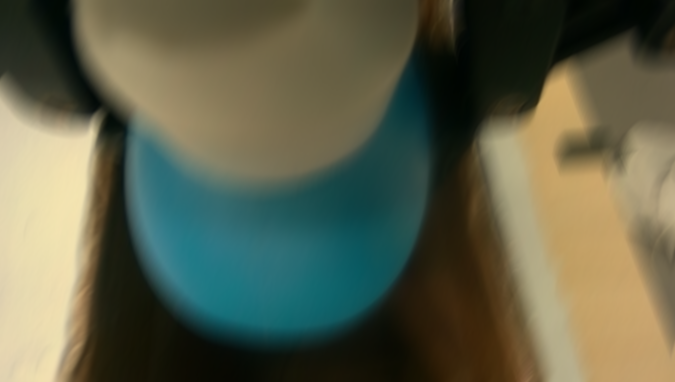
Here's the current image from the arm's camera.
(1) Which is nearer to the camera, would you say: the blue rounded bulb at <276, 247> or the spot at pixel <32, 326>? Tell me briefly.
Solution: The blue rounded bulb at <276, 247>, it seems.
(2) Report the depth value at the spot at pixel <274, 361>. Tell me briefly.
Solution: Somewhere near 0.213 m.
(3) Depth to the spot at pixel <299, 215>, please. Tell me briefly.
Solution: Looks like 0.078 m.
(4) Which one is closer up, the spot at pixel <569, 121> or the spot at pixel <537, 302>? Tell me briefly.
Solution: The spot at pixel <537, 302> is in front.
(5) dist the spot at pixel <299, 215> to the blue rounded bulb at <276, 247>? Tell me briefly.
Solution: It comes to 0.009 m.
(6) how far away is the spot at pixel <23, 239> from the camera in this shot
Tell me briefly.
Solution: That's 0.233 m.
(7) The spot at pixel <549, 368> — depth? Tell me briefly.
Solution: Close to 0.234 m.
